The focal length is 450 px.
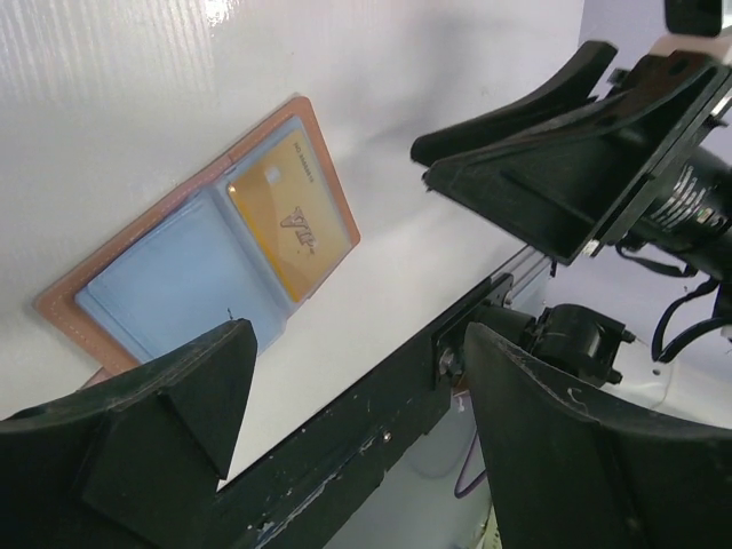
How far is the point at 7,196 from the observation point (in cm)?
15.0

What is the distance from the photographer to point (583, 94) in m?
0.24

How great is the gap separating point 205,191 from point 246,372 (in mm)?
103

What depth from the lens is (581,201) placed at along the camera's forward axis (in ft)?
0.69

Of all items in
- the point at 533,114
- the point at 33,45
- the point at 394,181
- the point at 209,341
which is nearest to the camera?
the point at 209,341

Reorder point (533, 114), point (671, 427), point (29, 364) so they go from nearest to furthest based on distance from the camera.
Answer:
point (671, 427) < point (29, 364) < point (533, 114)

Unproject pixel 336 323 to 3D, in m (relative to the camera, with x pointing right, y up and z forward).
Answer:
(-0.024, -0.031, 0.316)

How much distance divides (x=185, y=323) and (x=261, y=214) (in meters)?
0.07

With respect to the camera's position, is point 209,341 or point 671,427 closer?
point 671,427

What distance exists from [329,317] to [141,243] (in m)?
0.15

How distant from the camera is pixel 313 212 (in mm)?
264

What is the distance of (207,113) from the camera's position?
20.0 cm

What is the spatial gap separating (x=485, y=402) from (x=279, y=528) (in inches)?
10.51

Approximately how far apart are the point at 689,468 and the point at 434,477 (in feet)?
1.84

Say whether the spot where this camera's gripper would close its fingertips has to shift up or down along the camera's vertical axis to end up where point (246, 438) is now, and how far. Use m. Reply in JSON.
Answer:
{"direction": "down", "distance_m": 0.081}

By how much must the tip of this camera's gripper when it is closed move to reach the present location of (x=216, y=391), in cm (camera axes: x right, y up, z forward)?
(-3.4, -1.2, -3.7)

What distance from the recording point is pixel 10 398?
0.544 ft

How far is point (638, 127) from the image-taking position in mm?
195

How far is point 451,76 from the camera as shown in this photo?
1.156 feet

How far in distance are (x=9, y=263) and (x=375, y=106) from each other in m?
0.21

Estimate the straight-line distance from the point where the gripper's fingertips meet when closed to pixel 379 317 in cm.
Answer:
21.1

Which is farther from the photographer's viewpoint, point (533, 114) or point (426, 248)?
point (426, 248)

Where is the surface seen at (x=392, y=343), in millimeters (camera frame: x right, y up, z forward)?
(19, -56, 387)

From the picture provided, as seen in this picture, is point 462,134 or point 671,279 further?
point 671,279

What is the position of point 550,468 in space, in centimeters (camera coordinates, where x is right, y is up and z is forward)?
(3.0, -3.2, 7.4)

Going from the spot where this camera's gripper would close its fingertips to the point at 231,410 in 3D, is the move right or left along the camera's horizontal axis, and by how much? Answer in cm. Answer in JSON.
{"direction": "left", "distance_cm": 3.4}

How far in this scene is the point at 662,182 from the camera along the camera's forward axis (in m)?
0.21
